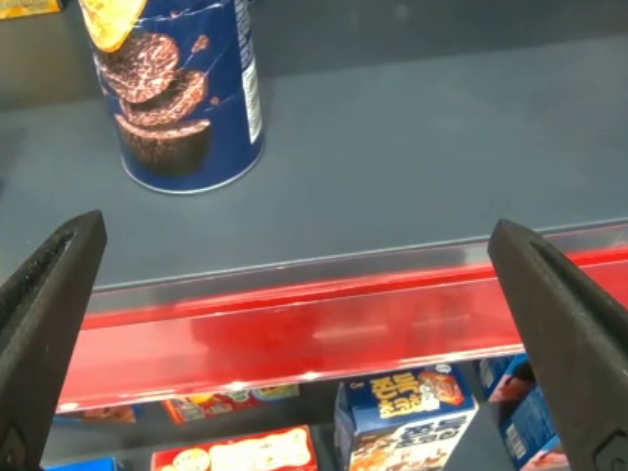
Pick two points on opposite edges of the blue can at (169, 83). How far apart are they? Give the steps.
True span ≈ 5.9 cm
Opposite edges: (104, 91), (256, 74)
Span in the image = √((256 - 104)² + (91 - 74)²) = 153 px
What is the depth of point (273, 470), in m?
0.45
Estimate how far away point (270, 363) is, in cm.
19.4
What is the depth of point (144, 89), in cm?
17.8
